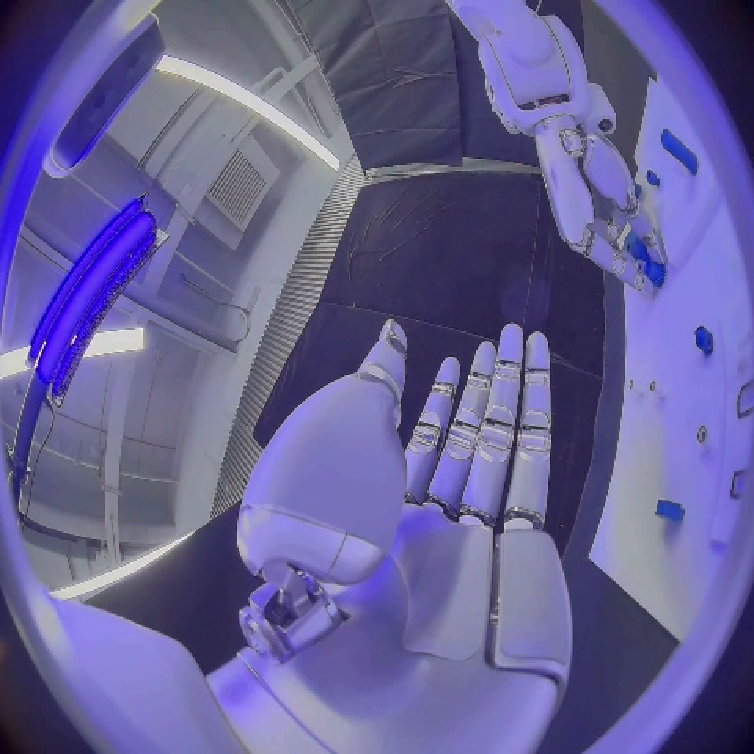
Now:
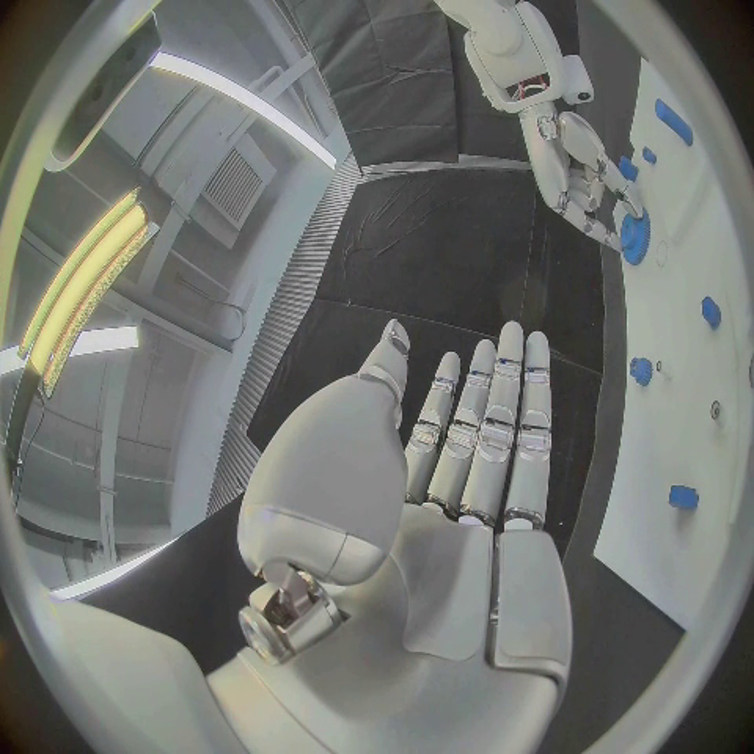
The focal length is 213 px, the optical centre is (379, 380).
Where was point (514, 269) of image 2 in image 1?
[517, 274]
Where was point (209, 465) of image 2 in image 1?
[214, 465]
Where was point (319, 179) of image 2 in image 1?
[323, 181]
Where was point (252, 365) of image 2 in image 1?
[257, 366]
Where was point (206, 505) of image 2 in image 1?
[211, 504]
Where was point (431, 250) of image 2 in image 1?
[435, 254]
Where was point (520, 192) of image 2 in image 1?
[524, 196]
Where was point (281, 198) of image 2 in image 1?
[285, 200]
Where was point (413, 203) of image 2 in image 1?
[418, 206]
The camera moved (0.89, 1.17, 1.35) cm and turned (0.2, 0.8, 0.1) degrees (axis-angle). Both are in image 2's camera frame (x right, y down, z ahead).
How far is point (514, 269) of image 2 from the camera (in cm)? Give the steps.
In image 1: (517, 274)
Lens distortion: too large to triangulate
Depth by eye ≈ 64.3 cm
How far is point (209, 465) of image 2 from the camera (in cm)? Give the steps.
In image 1: (214, 465)
Lens distortion: too large to triangulate
Depth by eye ≈ 128.5 cm
